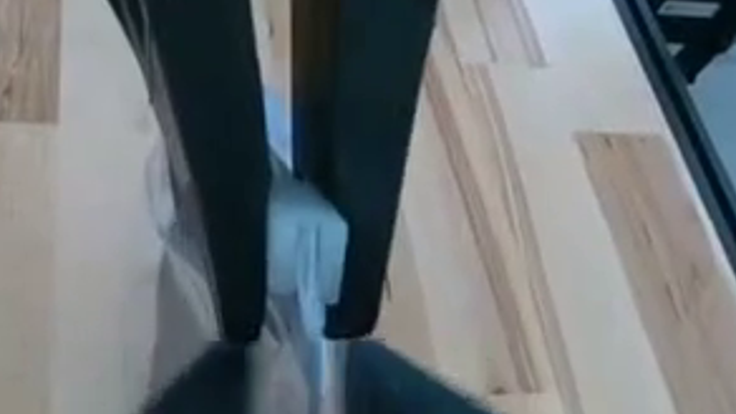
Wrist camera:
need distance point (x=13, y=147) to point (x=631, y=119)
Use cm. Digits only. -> 27.2
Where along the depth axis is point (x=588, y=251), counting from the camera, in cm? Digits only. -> 34.7
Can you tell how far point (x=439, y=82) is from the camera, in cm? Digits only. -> 37.6
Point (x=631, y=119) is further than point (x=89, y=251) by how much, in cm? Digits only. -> 12.0
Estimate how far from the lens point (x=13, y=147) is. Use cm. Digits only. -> 29.1
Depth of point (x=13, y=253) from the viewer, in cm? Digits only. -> 26.8
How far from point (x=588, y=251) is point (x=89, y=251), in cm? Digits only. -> 19.8
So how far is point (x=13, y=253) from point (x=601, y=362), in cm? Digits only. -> 21.8
